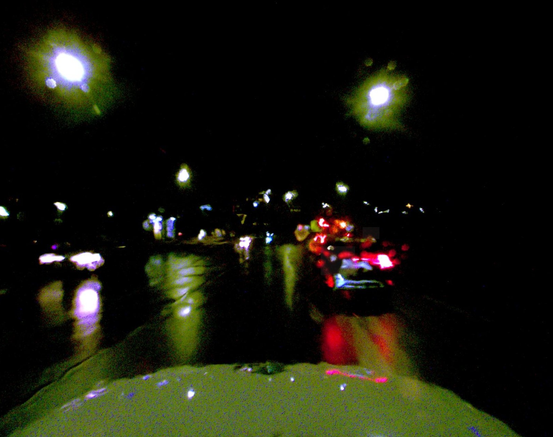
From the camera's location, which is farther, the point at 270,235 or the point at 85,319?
the point at 270,235

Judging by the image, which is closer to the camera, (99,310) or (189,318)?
(189,318)

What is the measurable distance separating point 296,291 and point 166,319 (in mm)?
4518

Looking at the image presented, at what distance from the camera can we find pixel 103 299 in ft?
26.7

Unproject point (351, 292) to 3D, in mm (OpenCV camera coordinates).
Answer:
(1665, 1629, 7469)

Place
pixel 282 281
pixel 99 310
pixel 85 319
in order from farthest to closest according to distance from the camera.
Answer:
pixel 282 281 → pixel 99 310 → pixel 85 319

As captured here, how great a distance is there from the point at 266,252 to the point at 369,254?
159ft

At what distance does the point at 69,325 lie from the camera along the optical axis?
5.70m

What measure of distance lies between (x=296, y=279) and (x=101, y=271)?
818cm

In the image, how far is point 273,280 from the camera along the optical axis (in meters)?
12.1

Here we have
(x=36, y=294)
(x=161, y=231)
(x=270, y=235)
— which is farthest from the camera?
(x=161, y=231)

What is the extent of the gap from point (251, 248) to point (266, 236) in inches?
125

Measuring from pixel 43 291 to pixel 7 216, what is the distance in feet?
20.6

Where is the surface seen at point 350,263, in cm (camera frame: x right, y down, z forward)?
(165, 100, 754)

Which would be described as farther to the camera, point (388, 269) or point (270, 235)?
point (270, 235)

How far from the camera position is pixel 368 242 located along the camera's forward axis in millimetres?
7728

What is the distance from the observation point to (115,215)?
207ft

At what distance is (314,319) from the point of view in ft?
21.1

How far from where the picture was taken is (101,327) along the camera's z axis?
5.59 m

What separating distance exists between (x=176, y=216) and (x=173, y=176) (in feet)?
28.2

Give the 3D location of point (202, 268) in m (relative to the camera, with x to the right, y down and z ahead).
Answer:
(-3.71, 2.48, 16.45)

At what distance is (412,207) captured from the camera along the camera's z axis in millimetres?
20852

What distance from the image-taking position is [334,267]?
7.61m
